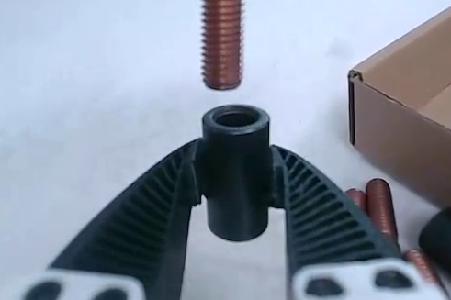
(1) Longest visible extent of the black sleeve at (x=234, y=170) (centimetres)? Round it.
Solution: approx. 4 cm
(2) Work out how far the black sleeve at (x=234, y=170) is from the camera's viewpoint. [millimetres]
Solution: approx. 120 mm
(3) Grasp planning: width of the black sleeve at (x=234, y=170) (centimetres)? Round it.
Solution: approx. 2 cm
